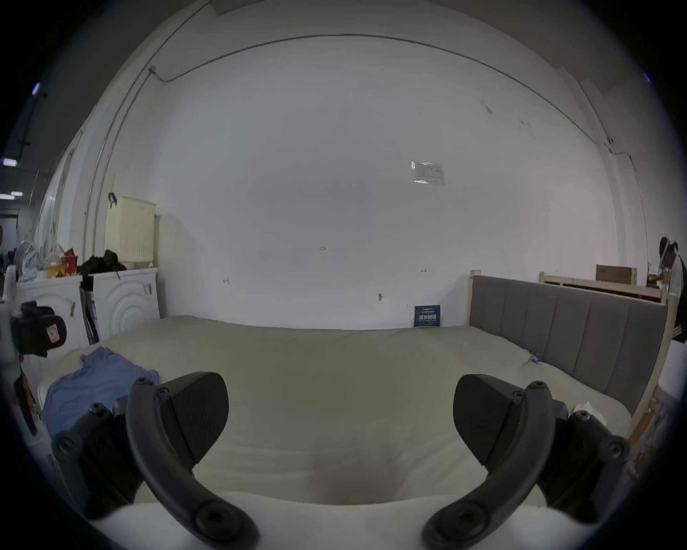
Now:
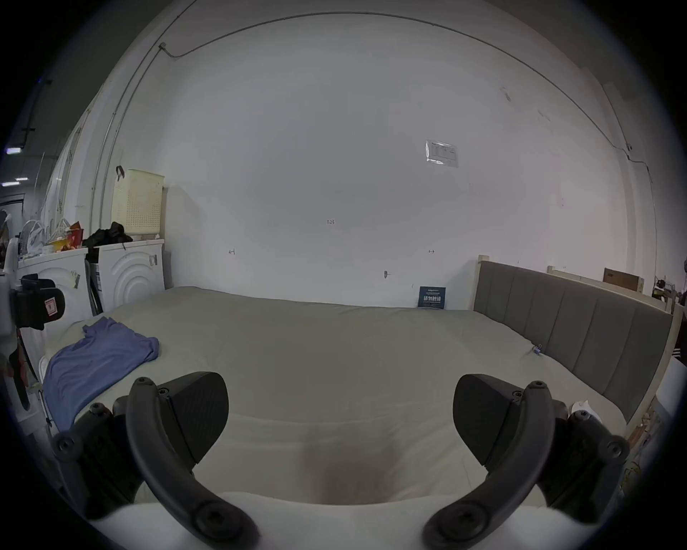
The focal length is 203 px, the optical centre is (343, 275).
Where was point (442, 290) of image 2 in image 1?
[437, 308]
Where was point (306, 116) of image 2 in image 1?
[294, 142]
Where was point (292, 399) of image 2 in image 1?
[295, 428]
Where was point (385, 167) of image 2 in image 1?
[373, 191]
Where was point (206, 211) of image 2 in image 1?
[199, 239]
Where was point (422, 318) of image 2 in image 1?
[419, 337]
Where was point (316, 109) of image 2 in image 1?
[303, 135]
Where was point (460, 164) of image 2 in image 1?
[446, 181]
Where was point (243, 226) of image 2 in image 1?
[236, 254]
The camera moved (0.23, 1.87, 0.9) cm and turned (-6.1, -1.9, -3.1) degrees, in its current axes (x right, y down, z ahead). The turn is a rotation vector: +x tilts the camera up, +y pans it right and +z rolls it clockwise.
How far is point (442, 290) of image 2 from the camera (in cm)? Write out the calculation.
Match in image 1: (437, 308)
Lens distortion: too large to triangulate
Depth ≈ 117.1 cm
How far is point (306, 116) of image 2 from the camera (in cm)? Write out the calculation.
Match in image 1: (294, 142)
Lens distortion: too large to triangulate
Depth ≈ 102.9 cm
